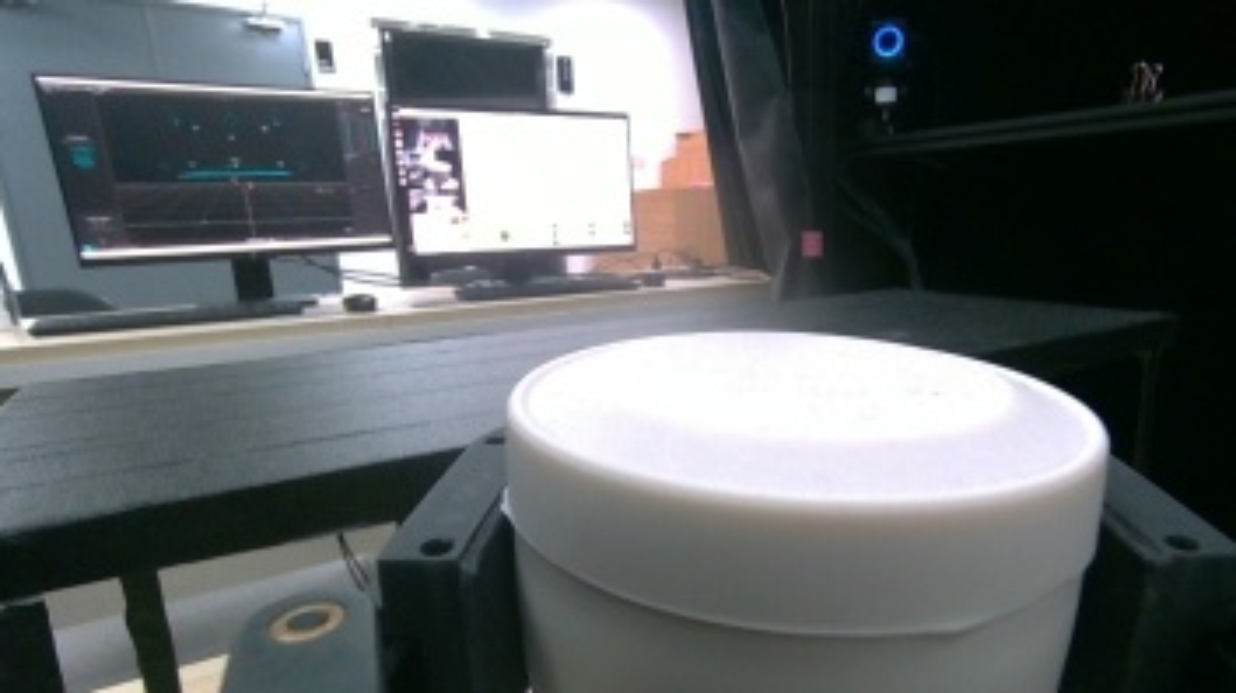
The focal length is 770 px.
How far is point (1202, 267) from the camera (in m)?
1.218
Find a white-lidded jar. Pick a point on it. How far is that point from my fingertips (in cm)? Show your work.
Where the fingertips would meet: pixel (764, 472), depth: about 11.4 cm
White-lidded jar: pixel (807, 502), depth: about 5.7 cm
Forward = object depth - fingertip depth = 5.7 - 11.4 = -5.7 cm
Right of the fingertips: about -0.2 cm
Down from the fingertips: about -0.2 cm
Straight-line distance = sqrt(forward^2 + right^2 + down^2) = sqrt((-5.7)^2 + (-0.2)^2 + (-0.2)^2) = 5.7 cm
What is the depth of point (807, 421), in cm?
7.2
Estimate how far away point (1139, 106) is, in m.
1.132
